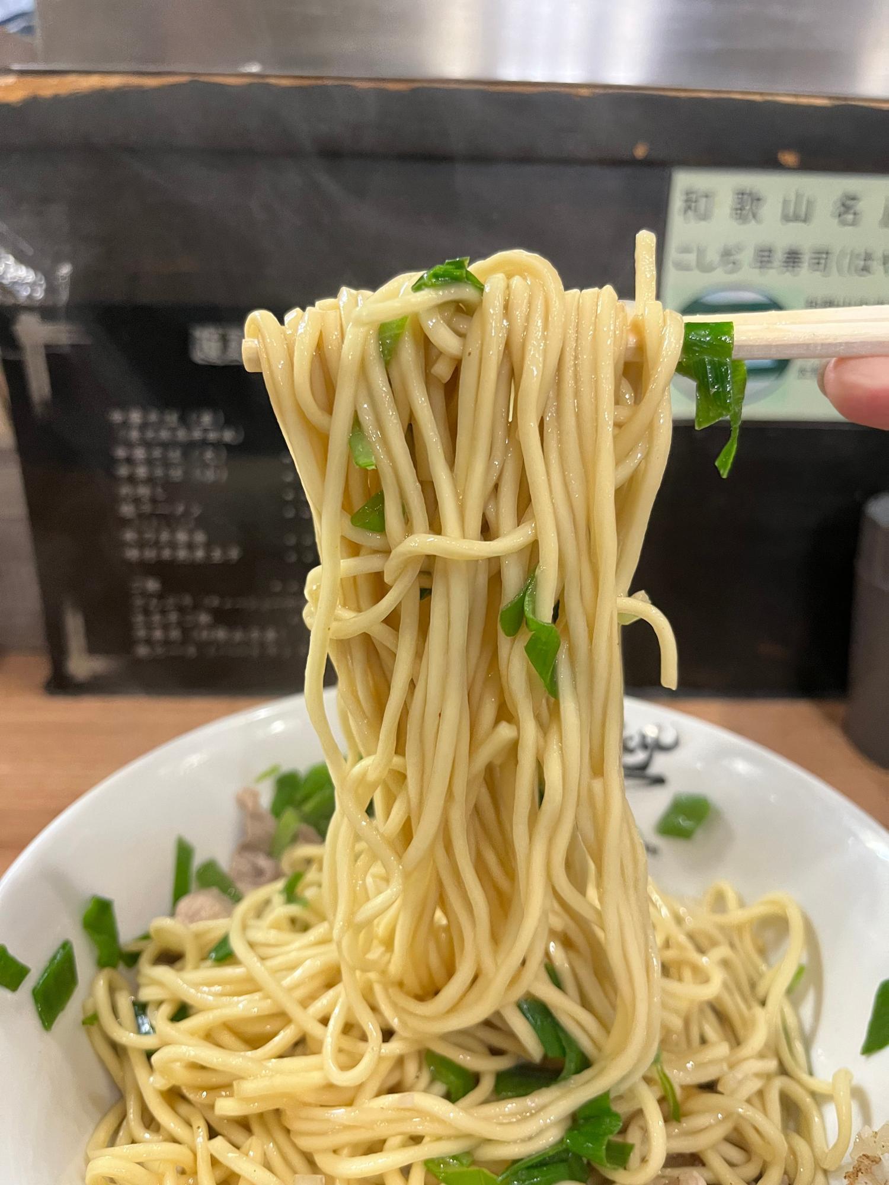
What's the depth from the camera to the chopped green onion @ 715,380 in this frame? 0.193 metres.
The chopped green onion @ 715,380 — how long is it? 0.030 metres.
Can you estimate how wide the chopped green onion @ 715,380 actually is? 0.013 metres.
